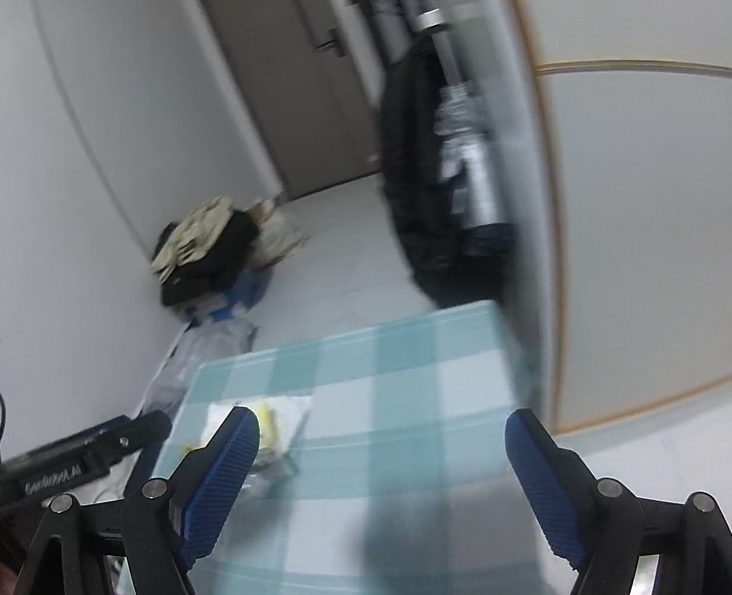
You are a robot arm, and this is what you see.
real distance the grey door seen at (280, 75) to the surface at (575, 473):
106 inches
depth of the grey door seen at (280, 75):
85 inches
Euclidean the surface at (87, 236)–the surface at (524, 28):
57 inches
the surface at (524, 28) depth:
8 inches
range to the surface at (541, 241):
13 inches
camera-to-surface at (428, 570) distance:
8 inches
